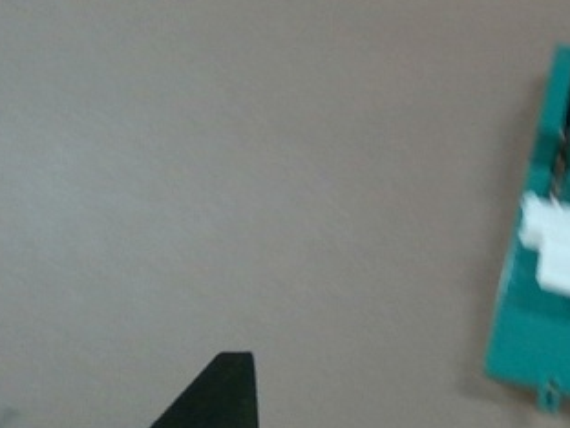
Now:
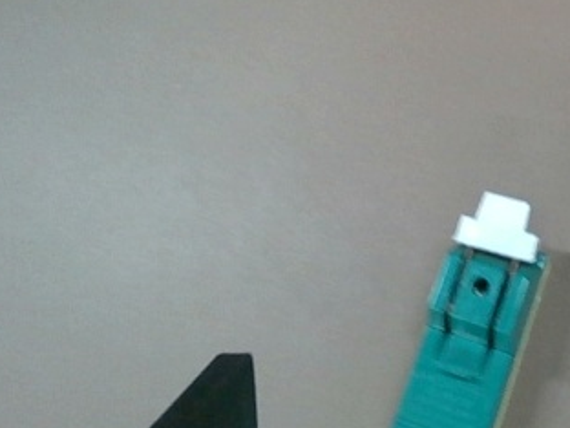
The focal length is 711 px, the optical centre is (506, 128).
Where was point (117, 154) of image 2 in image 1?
[25, 0]
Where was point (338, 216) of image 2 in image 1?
[361, 56]
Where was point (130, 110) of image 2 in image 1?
out of view
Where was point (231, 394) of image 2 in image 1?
on the gripper
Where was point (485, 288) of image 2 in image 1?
out of view
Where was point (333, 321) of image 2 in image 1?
[372, 189]
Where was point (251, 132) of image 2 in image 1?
out of view
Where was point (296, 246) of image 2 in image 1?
[306, 97]
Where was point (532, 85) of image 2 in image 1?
out of view
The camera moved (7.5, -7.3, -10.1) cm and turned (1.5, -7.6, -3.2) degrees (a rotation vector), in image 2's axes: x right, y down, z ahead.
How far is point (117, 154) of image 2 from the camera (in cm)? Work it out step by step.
Same point in image 1: (25, 0)
Lens distortion: too large to triangulate
Estimated depth ≈ 43.0 cm
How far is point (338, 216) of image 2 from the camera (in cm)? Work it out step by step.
Same point in image 1: (361, 56)
Lens distortion: small
Corrected for the turn = (361, 56) rotated by (-1.5, 7.6, 3.2) degrees = (461, 71)
Shift in y = 71 - 216 = -145 px
Pixels from centre = 71 - 128 = -57 px
Depth = (focal length × move down - pixels from centre × move ahead) / shift = (711 × (-7.3) - (-57) × (-10.1)) / (-145) = (-5190.3 - 575.7) / (-145) = -5766 / (-145) = 39.8 cm
